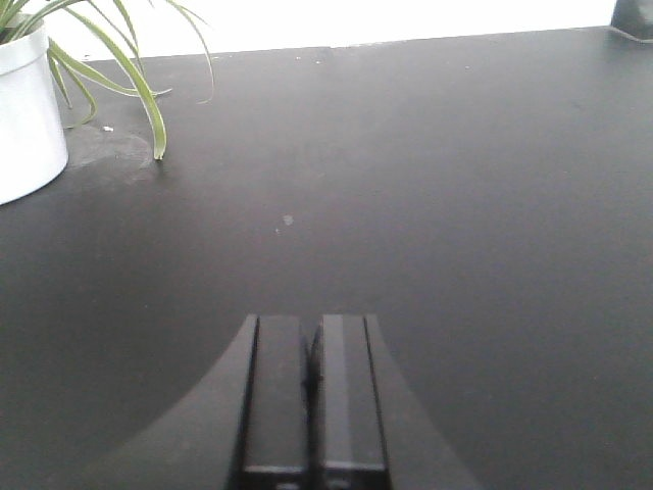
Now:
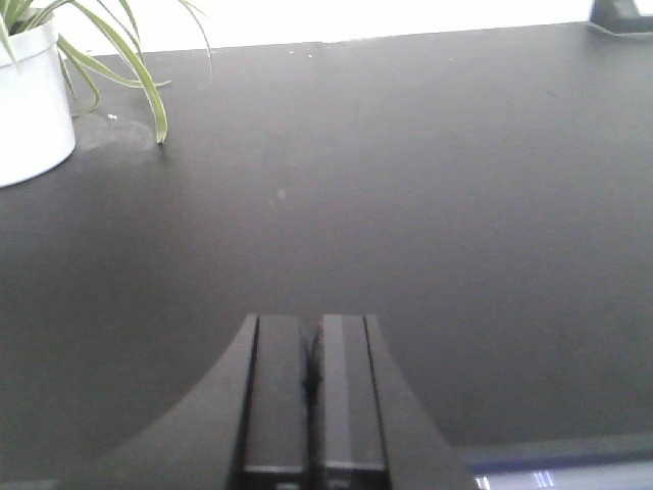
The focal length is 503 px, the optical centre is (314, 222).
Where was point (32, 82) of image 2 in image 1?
[18, 96]
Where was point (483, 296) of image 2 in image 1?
[518, 345]
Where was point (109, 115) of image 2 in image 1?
[105, 127]
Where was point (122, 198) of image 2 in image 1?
[116, 222]
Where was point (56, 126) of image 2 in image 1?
[46, 141]
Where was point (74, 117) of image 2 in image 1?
[68, 130]
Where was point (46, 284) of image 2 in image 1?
[29, 324]
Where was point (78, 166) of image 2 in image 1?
[70, 185]
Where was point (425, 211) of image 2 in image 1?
[448, 240]
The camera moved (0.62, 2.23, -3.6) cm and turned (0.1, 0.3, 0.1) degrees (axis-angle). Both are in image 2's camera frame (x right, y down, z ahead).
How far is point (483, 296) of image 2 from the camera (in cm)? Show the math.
Same point in image 1: (518, 345)
Lens distortion: small
With the camera's turn undone = (518, 345) rotated by (-0.1, -0.3, -0.1) degrees = (515, 345)
Shift in y = 345 - 296 = 49 px
Pixels from centre = 345 - 222 = 123 px
Depth = (focal length × move down - pixels from centre × move ahead) / shift = (503 × 2.23 - 123 × (-3.6)) / 49 = (1121.69 - (-442.8)) / 49 = 1564.49 / 49 = 31.9 cm
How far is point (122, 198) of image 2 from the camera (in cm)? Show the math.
Same point in image 1: (116, 222)
Lens distortion: small
With the camera's turn undone = (116, 222) rotated by (-0.1, -0.3, -0.1) degrees = (113, 223)
Shift in y = 223 - 198 = 25 px
Pixels from centre = 223 - 222 = 1 px
Depth = (focal length × move down - pixels from centre × move ahead) / shift = (503 × 2.23 - 1 × (-3.6)) / 25 = (1121.69 - (-3.6)) / 25 = 1125.29 / 25 = 45.0 cm
